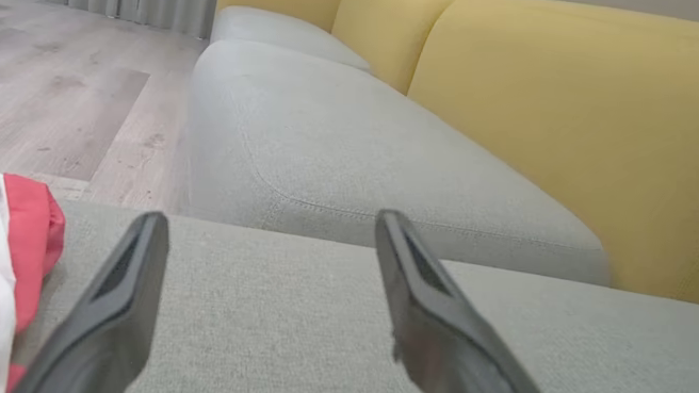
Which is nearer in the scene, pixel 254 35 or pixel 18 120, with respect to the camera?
pixel 18 120

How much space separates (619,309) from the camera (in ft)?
1.678

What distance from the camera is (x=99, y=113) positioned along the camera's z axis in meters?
1.589

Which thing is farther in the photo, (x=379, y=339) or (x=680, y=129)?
(x=680, y=129)

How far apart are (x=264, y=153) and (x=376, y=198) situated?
16.6cm

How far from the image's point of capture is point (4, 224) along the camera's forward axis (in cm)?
25.0

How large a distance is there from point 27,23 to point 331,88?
217.2 cm

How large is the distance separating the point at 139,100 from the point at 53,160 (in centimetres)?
69.1

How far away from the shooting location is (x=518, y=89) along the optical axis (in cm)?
119.0

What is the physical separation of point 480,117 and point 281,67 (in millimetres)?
492

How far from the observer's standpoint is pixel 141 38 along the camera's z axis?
2892 mm

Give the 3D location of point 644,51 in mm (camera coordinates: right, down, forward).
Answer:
(475, -238, 914)

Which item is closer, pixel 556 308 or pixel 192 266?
pixel 192 266

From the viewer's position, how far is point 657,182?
82.4 centimetres

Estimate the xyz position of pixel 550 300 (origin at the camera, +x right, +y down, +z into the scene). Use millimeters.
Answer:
(168, 88, 473)

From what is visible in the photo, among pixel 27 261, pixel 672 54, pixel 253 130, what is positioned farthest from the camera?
pixel 672 54

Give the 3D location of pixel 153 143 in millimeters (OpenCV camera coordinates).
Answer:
(-594, -163, 1513)

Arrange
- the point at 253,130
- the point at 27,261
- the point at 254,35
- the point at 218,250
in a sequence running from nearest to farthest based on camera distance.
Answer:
the point at 27,261
the point at 218,250
the point at 253,130
the point at 254,35

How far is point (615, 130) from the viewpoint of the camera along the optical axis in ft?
3.019

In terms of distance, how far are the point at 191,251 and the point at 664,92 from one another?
78.8 cm

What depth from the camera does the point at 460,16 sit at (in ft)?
5.039

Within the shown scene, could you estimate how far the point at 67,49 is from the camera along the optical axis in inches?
86.04

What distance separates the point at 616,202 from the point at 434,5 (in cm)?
105.7
